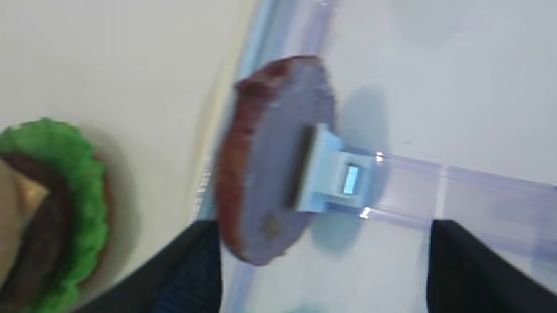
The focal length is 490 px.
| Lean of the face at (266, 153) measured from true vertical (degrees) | 15 degrees |
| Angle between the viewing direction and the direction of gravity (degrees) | 26 degrees |
